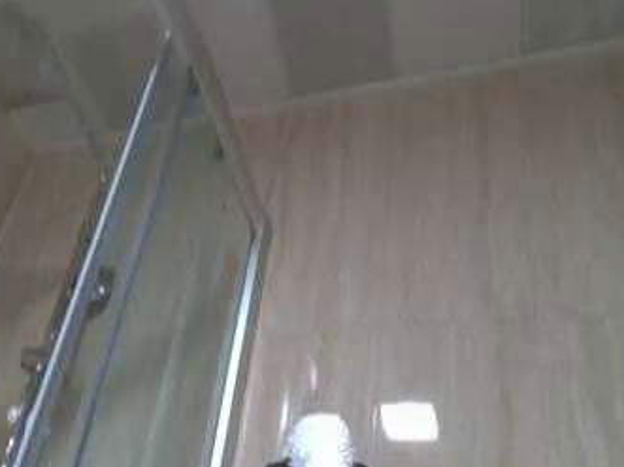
What's the z-distance of the spot at pixel (230, 162) from the camera? -> It's 137 cm away.
How far back from the lens is the spot at pixel (4, 240)? -> About 177 cm.
What distance separates the spot at pixel (163, 16) from the camera? -> The depth is 121 cm.
depth of the spot at pixel (2, 147) relative to the spot at pixel (404, 373), how much more -> My estimate is 61 cm.
How far does the spot at pixel (394, 10) lie from the point of view of this shot? -> The depth is 156 cm.
How far away does the spot at pixel (492, 345) sit from the point where this was shot? -> 119 cm from the camera.
What's the spatial distance between the spot at pixel (163, 16) and the spot at pixel (2, 147)? -> Estimated: 91 cm.
